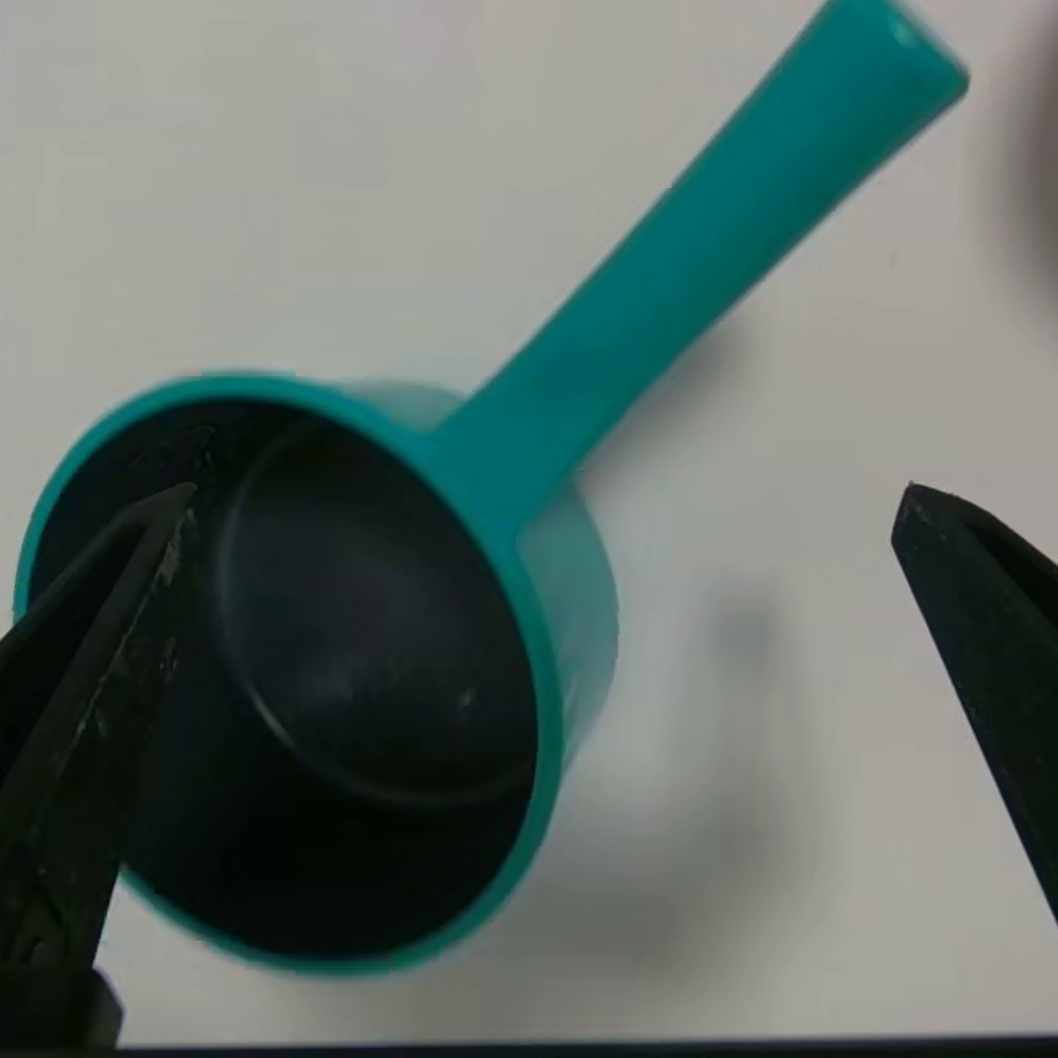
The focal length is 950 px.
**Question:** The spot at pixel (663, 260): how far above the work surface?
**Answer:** 7.8 centimeters.

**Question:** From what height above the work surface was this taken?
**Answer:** 20.3 centimeters.

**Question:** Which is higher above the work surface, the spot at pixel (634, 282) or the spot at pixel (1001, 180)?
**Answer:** The spot at pixel (634, 282).

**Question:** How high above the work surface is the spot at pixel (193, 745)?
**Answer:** 3.4 centimeters.

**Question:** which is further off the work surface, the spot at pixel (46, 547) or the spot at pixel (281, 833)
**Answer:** The spot at pixel (46, 547).

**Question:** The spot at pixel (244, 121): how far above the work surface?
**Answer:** 0.0 centimeters.

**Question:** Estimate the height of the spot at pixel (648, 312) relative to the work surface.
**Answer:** 7.6 centimeters.

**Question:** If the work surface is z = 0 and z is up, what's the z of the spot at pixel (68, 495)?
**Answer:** 6.7 centimeters.

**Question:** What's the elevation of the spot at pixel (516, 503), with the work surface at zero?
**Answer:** 6.9 centimeters.

